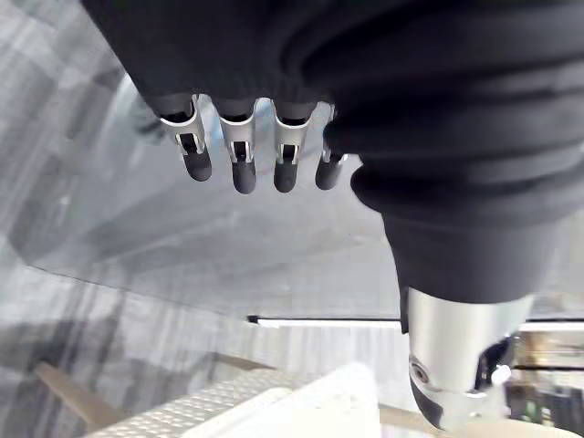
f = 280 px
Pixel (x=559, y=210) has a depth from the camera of 2 in.
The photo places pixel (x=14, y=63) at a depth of 21 in.
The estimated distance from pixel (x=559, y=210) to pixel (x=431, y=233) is 1 in.
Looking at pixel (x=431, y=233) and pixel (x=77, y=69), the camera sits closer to pixel (x=431, y=233).
